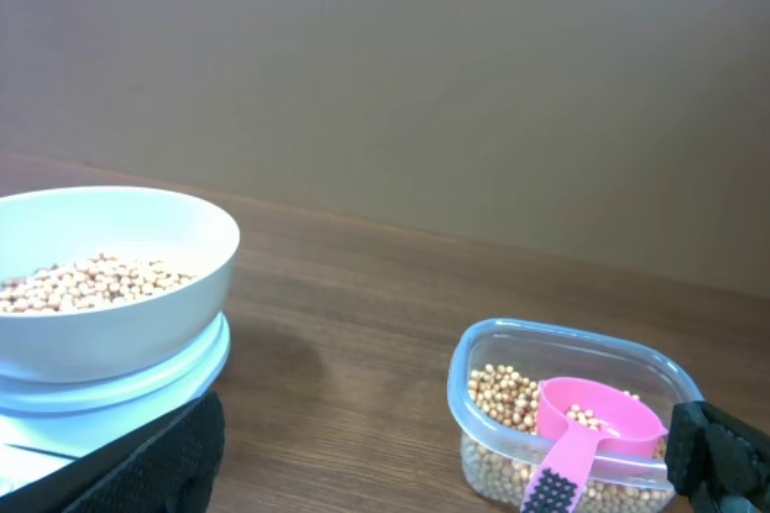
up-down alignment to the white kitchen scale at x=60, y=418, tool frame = 0.12 m down
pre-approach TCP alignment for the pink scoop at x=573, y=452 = 0.06 m right, 0.12 m down
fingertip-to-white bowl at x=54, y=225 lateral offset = 0.29 m left
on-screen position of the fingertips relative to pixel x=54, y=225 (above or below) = below
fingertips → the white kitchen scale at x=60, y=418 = 0.28 m
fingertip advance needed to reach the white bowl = 0.24 m
